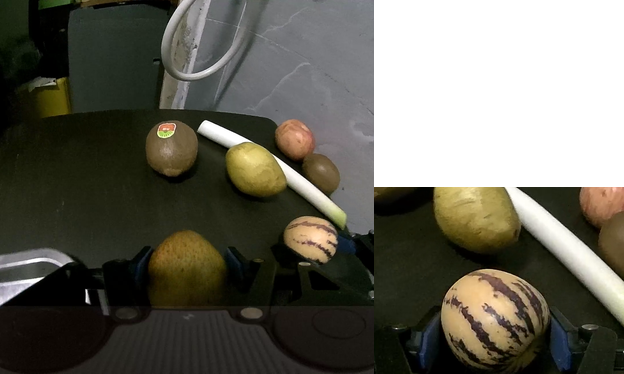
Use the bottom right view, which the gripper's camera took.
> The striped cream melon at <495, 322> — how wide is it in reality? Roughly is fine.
About 5 centimeters.
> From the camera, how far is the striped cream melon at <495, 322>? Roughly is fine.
About 11 centimeters.
